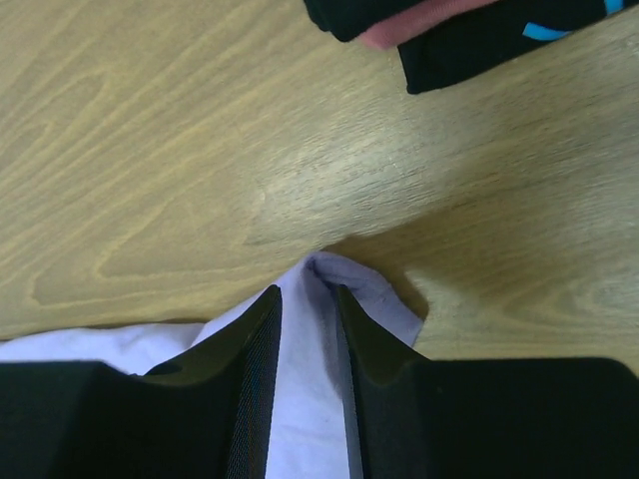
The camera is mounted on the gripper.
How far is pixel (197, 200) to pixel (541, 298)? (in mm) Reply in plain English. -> Close to 160 millimeters.
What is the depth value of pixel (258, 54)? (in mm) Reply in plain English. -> Roughly 160 millimeters.
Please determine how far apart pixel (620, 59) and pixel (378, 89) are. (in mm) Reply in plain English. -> About 71 millimeters, straight-line.
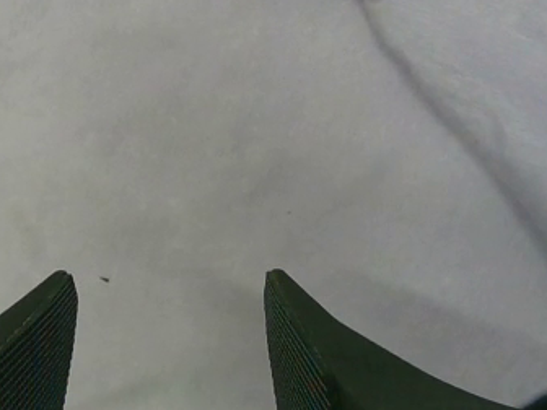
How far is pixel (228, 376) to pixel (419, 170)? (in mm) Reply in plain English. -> Close to 90 millimeters.
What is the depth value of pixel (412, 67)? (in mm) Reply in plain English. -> Roughly 190 millimeters.
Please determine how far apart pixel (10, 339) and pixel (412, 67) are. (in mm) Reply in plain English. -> About 137 millimeters, straight-line.
